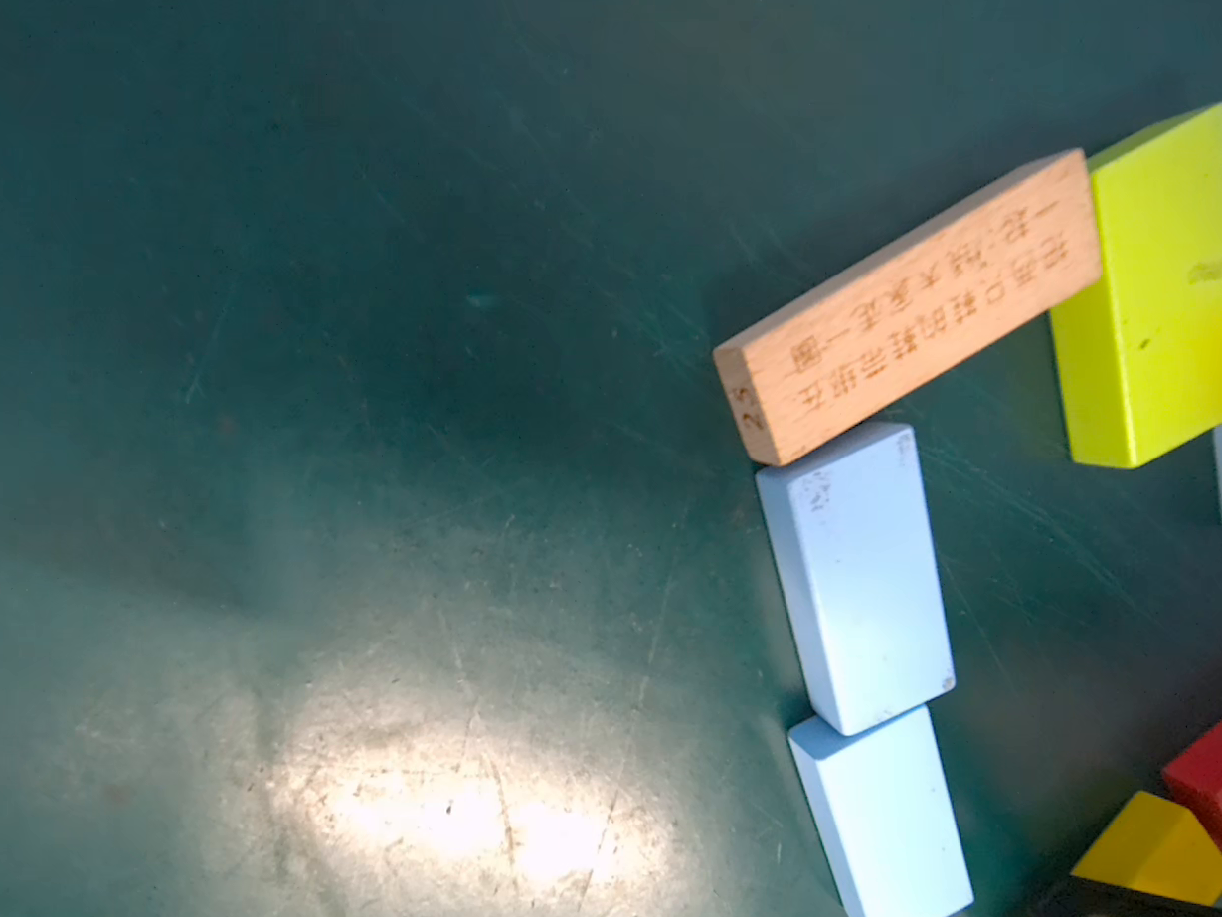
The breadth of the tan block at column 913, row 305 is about 1.1 inches.
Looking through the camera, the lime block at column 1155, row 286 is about 5.3 inches away.
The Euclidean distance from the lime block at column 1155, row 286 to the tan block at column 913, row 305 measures 2.1 inches.
